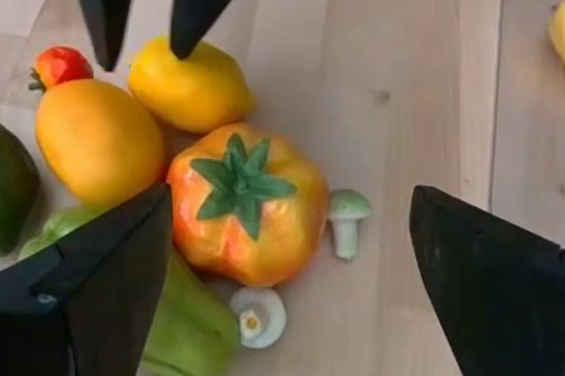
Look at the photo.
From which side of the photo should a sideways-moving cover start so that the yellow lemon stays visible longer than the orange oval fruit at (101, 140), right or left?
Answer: left
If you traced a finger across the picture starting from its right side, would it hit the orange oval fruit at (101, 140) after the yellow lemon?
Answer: yes
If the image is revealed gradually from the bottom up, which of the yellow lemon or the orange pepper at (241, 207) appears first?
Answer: the orange pepper
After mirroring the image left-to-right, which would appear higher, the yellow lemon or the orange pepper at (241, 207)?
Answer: the yellow lemon
